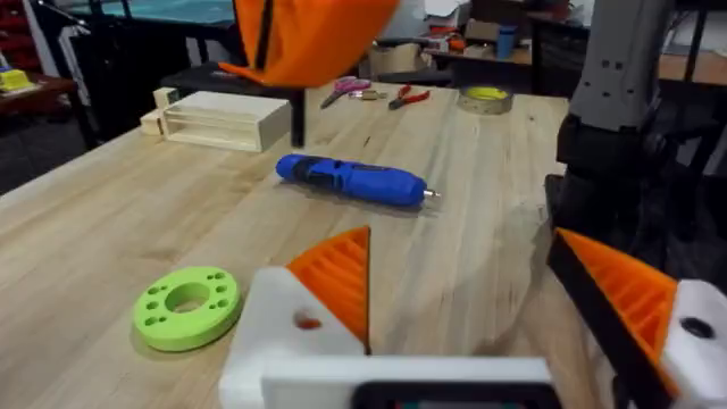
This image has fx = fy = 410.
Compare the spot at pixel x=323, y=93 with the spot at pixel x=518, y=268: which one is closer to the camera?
the spot at pixel x=518, y=268
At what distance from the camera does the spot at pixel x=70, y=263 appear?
0.43 meters
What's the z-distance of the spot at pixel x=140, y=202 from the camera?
0.53 meters
